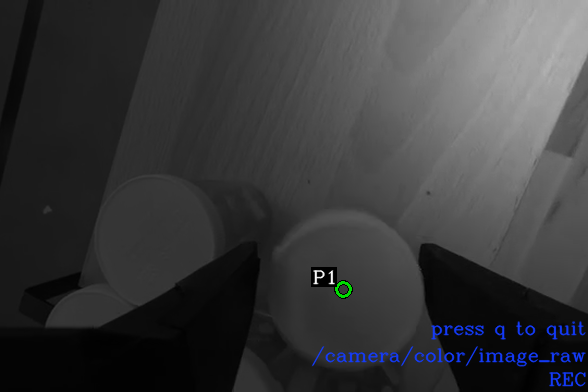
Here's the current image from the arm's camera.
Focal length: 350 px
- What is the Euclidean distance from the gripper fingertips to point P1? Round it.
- 0.02 metres
